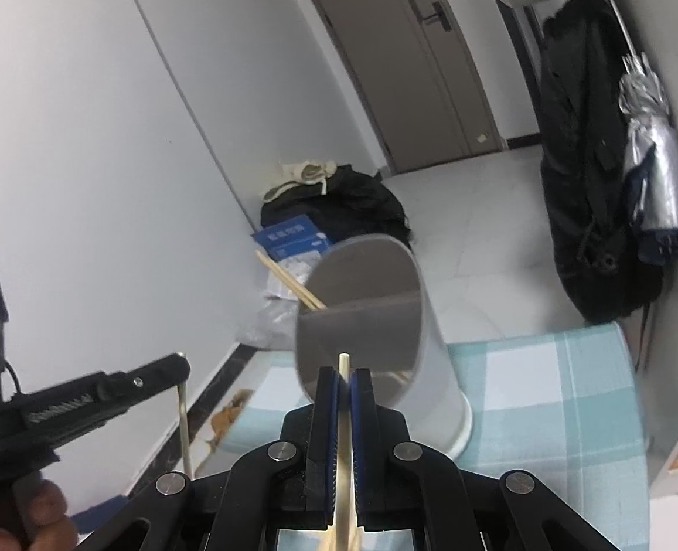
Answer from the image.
[INFO] camera distance point (368,70) minus point (595,403) (inches): 78.2
[INFO] point (616,496) z distance from camera (inches): 6.3
[INFO] point (156,242)–point (595,403) distance (inches): 47.2
[INFO] camera range to point (445,104) (inches): 85.2
[INFO] point (156,242) camera range (inches): 42.6
[INFO] closer one (point (469,283), point (309,105)): point (469,283)
